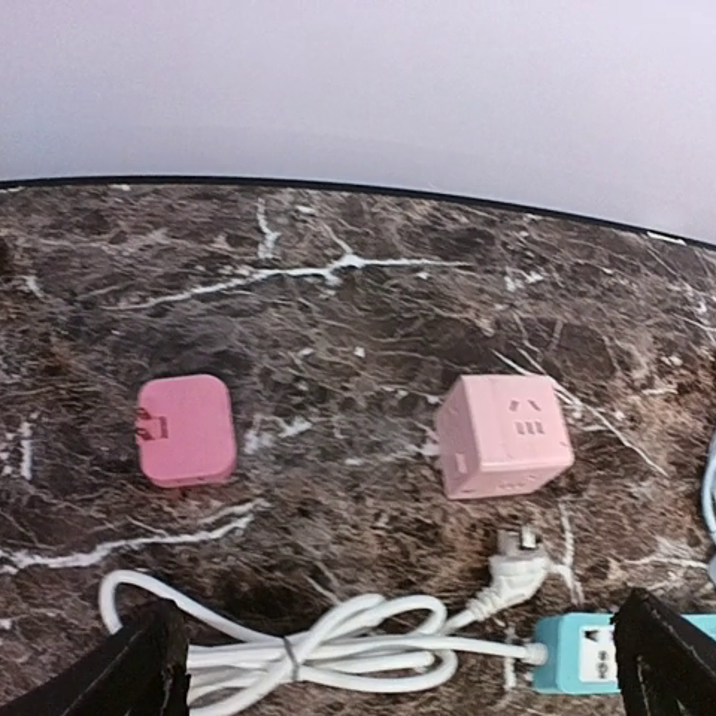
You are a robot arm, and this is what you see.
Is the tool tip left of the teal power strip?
Yep.
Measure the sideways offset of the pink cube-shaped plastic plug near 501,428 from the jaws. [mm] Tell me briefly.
It's 57 mm to the right.
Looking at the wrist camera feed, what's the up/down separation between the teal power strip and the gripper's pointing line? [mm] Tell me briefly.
Approximately 158 mm down.
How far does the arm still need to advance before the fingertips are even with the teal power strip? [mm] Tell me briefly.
Around 99 mm forward.
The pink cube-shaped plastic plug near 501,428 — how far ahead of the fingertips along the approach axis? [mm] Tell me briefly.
175 mm more.
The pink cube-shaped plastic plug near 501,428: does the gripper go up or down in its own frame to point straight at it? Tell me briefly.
The gripper should go down.
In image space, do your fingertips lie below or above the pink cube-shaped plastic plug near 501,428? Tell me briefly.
In the photo, the fingertips are below the pink cube-shaped plastic plug near 501,428.
